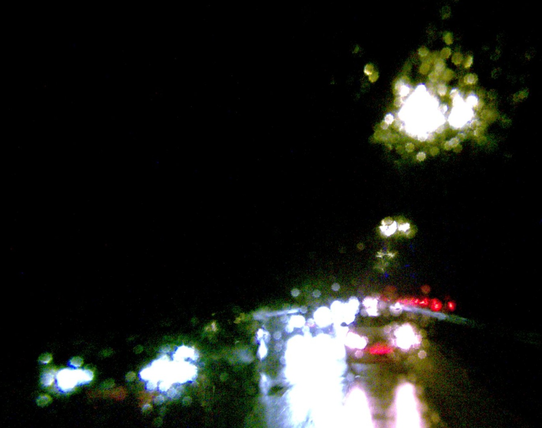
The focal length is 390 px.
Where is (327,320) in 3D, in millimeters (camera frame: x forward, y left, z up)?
(19099, -2753, -5300)

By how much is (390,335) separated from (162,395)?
533cm

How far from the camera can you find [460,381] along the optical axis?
636cm

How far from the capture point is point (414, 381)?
6.78 metres

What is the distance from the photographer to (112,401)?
5.02 m

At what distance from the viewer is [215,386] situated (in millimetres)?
6079

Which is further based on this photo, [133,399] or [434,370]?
[434,370]

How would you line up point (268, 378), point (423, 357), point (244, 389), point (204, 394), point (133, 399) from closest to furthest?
point (133, 399), point (204, 394), point (244, 389), point (268, 378), point (423, 357)

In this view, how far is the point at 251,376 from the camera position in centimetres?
805

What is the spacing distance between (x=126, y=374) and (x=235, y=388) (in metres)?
2.97

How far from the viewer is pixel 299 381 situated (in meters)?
7.79

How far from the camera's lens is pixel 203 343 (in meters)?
6.45

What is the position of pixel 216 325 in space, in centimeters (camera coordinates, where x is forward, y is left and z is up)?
(716, 102, -200)

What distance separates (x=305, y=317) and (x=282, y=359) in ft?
27.8

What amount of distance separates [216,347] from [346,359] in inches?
125

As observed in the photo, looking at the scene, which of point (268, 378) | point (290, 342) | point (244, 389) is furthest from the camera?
point (290, 342)

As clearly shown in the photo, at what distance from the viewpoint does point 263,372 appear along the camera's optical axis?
906 centimetres

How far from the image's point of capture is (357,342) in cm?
846

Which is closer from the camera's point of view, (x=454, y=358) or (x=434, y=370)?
(x=434, y=370)

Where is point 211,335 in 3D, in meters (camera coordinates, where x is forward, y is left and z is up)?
(6.80, 1.05, -2.08)

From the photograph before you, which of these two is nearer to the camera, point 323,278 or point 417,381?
point 417,381

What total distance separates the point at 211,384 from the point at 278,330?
17.4m

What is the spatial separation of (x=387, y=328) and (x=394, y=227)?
40189mm
